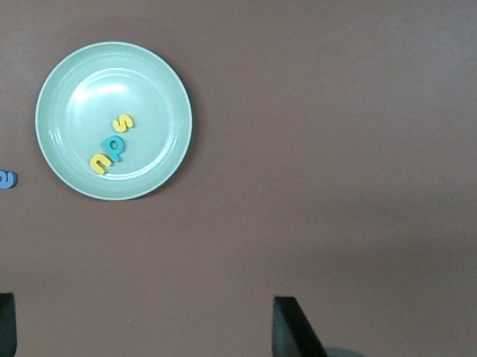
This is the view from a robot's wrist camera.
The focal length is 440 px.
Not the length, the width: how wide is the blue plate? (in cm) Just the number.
20

